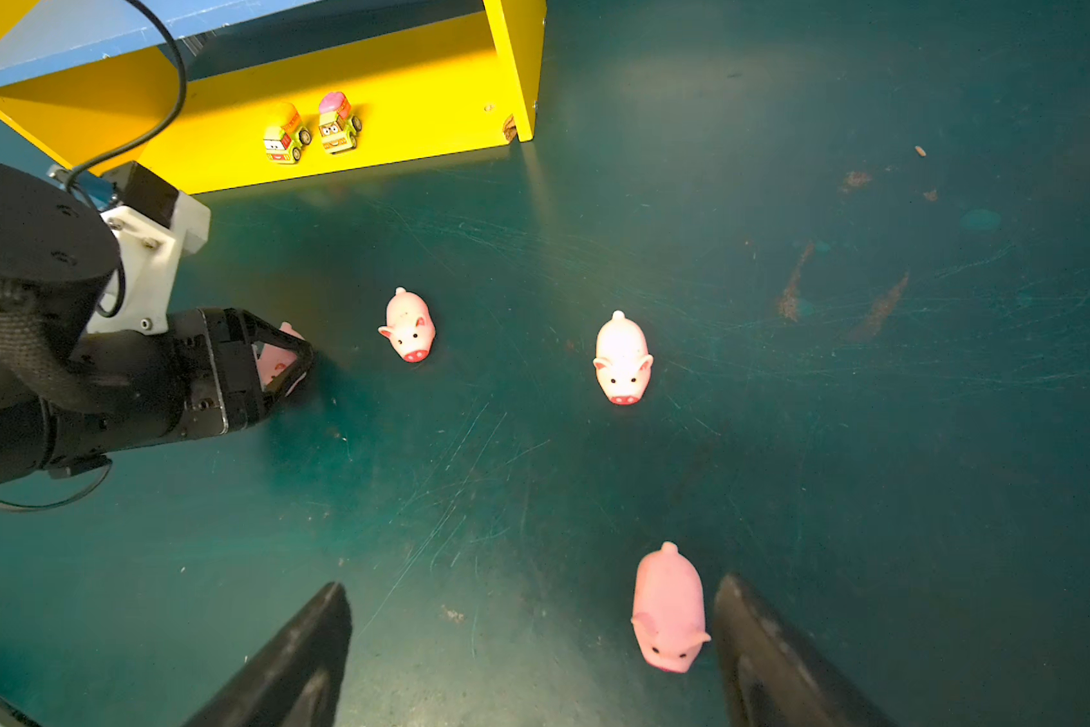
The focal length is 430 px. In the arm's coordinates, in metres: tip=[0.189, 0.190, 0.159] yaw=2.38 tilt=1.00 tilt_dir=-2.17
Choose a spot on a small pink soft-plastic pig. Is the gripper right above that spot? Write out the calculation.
Small pink soft-plastic pig: at (669, 610)
Where the gripper would land: (592, 620)
Offset right in the image ≈ 0.038 m
Offset up in the image ≈ 0.004 m
Image right, in the arm's axes = (cos(yaw), sin(yaw)) = (cos(2.38), sin(2.38)) = (-0.724, 0.690)
Image up, in the arm's axes = (-sin(yaw), cos(yaw)) = (-0.690, -0.724)
Move = offset right * image right + offset up * image up = 0.038 * (-0.724, 0.690) + 0.004 * (-0.690, -0.724) = (-0.030, 0.023) m
Goal = tip + move = (0.189, 0.190) + (-0.030, 0.023) = (0.159, 0.213) m
Length of the move = sqrt((-0.030)^2 + 0.023^2) = 0.038 m
Lined up (within 0.02 m)? 0.038 >= 0.02, so no
